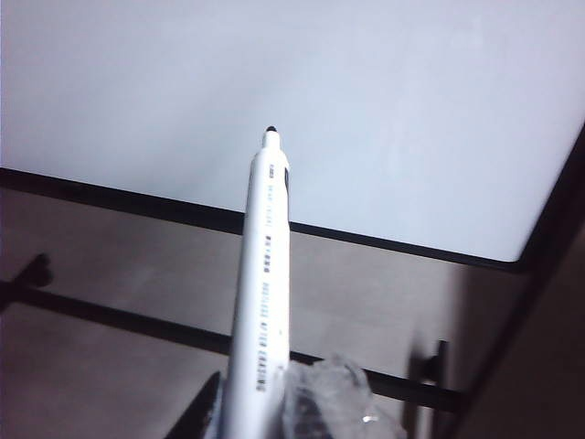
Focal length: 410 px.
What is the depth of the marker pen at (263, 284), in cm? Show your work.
Physical size ≈ 1.4 cm
Endpoints: (238, 282), (289, 288)
Apparent size = √((289 - 238)² + (288 - 282)²) = 51 px
Distance = focal length · physical size / apparent size = 410 · 1.4 / 51 = 11.3 cm
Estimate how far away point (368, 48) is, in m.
0.367
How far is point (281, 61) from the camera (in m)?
0.396
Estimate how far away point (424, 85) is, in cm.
37.6
